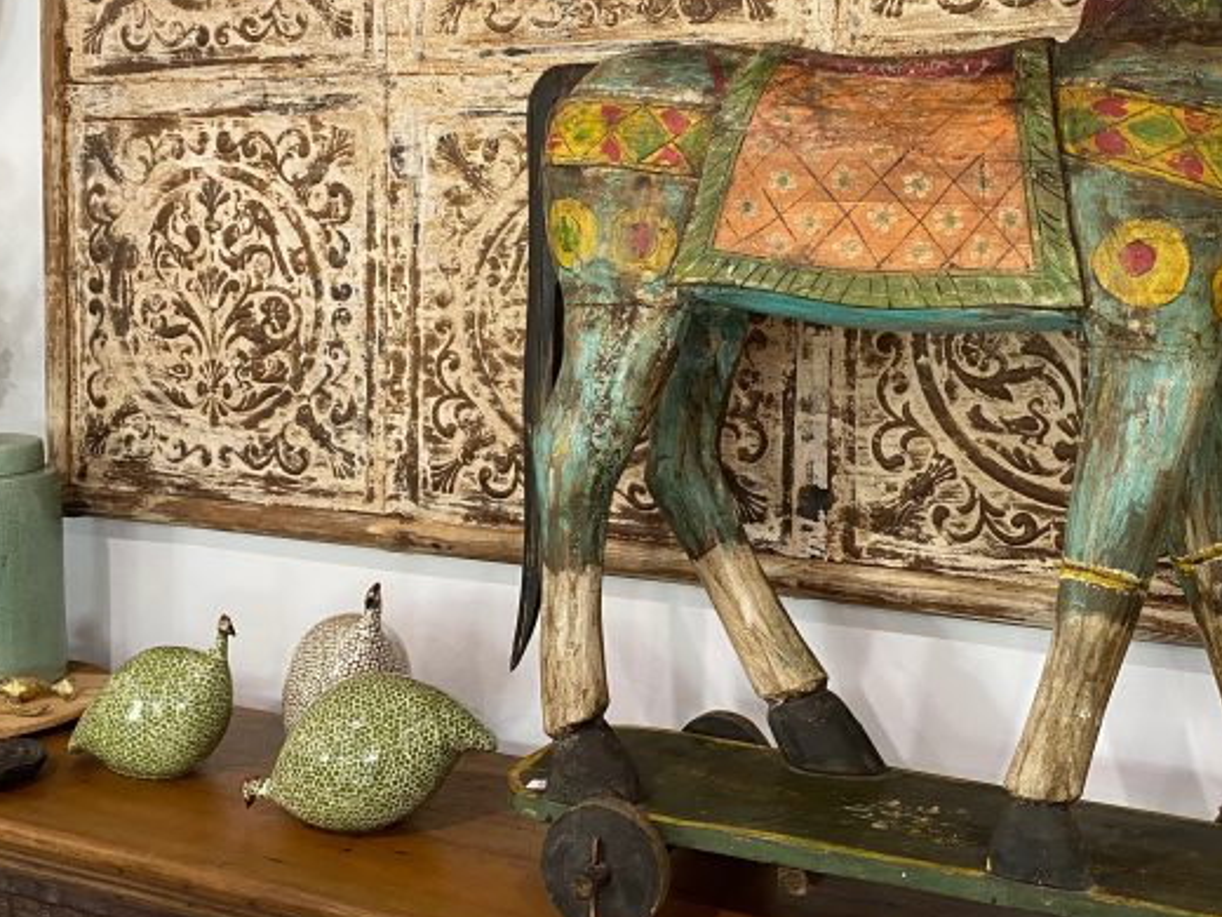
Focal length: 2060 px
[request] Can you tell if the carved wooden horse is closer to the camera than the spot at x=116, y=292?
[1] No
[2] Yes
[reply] 2
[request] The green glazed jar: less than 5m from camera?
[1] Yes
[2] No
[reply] 1
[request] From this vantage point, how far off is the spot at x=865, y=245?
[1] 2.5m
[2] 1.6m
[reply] 2
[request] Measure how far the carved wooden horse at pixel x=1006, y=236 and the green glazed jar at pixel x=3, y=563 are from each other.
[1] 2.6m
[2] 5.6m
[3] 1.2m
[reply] 3
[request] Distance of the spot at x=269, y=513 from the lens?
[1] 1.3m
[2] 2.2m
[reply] 2
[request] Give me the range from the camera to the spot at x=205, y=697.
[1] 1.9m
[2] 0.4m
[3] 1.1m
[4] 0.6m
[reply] 1
